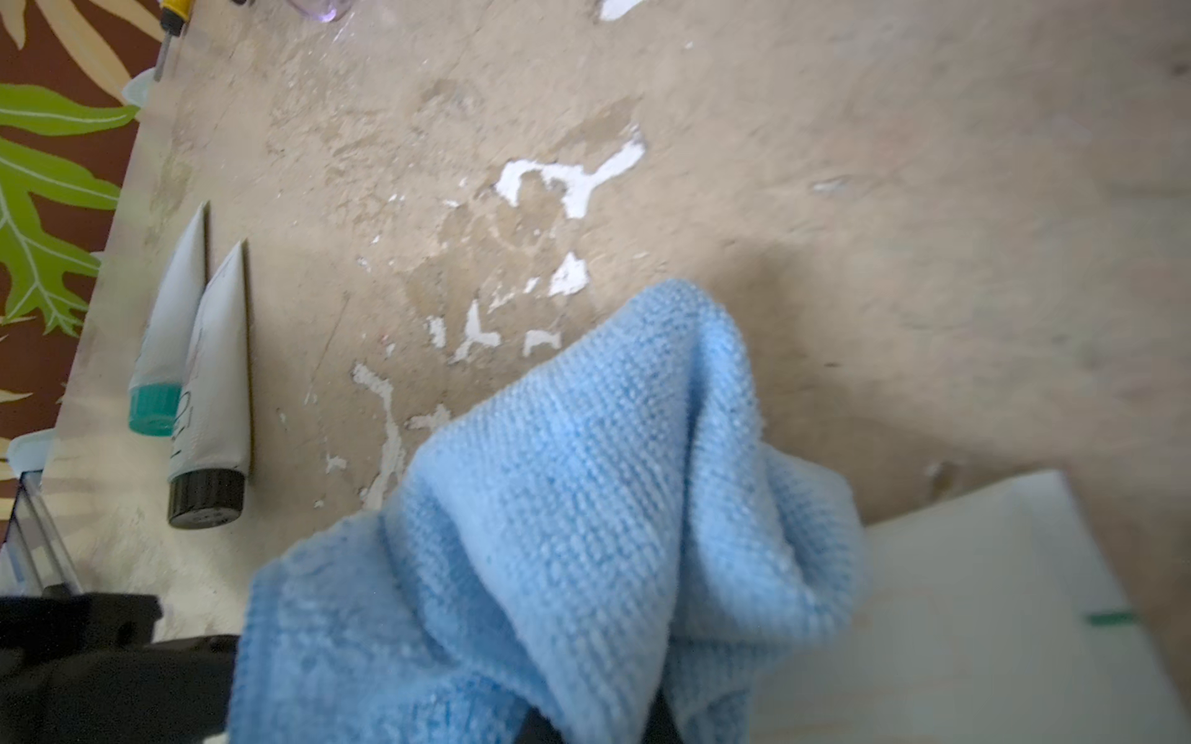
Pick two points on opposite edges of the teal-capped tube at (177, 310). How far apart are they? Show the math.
Real size ~ 15.7 cm
Opposite edges: (142, 435), (205, 213)
Size in the image = sqrt((205 - 142)**2 + (435 - 213)**2) = 231 px
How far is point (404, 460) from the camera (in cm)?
17.0
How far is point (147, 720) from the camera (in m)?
0.093
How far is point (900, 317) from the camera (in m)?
0.097
